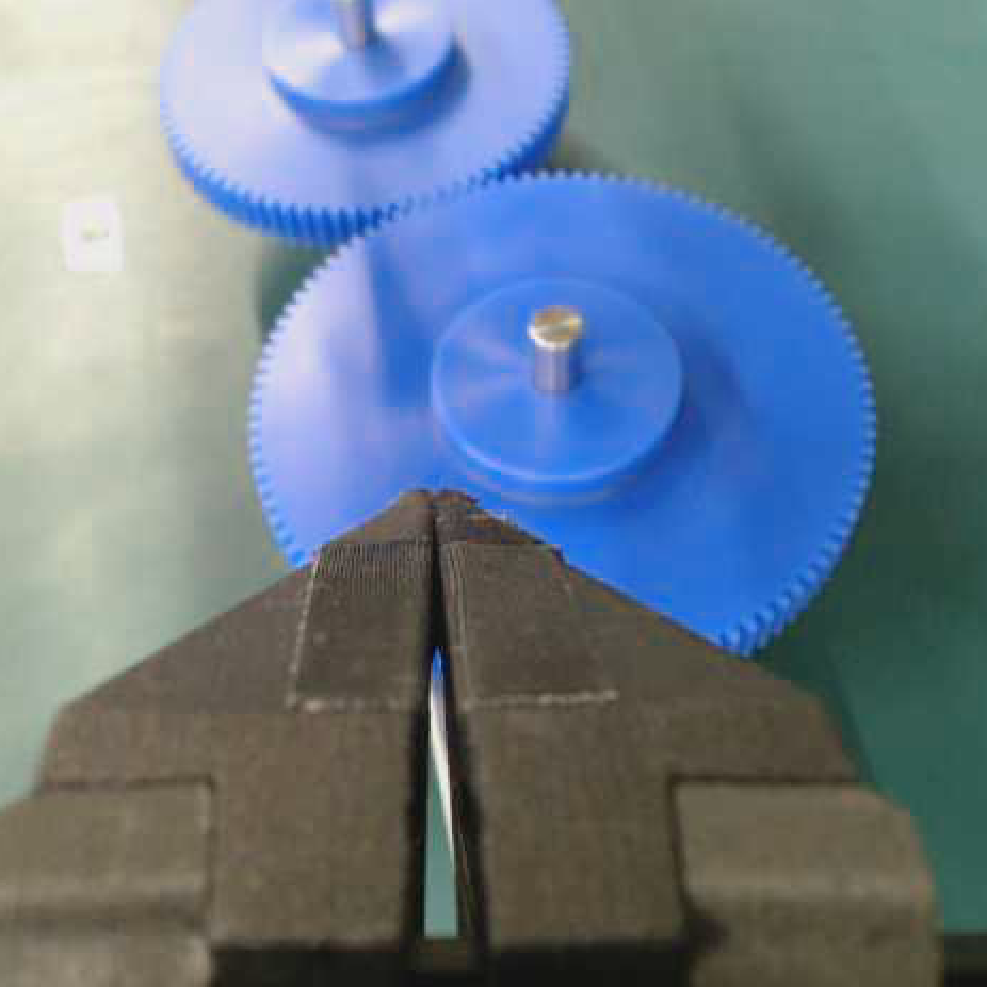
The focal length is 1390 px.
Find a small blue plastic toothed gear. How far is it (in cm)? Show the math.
Location: (316, 128)
Edge pixels: (160, 104), (565, 104)
Apparent span = 565 - 160 = 405 px
Actual span ~ 11.3 cm
Distance = focal length * actual span / apparent span = 1390 * 11.3 / 405 = 38.8 cm
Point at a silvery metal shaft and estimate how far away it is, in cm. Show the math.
Location: (557, 327)
Edge pixels: (556, 305), (556, 393)
Apparent span = 393 - 305 = 88 px
Actual span ~ 2.0 cm
Distance = focal length * actual span / apparent span = 1390 * 2.0 / 88 = 31.6 cm
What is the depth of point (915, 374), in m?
0.382
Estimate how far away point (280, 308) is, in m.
0.410
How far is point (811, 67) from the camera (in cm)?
44.7
